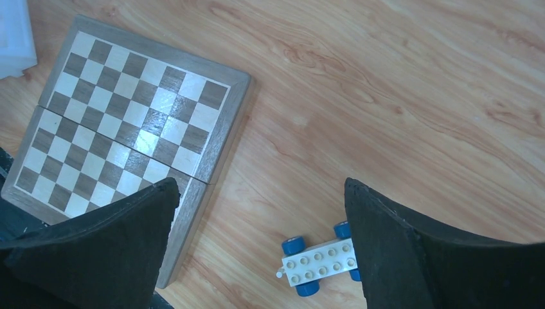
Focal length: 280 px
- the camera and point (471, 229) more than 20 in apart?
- no
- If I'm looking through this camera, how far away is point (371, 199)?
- 4 in
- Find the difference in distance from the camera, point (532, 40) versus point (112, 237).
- 9 in
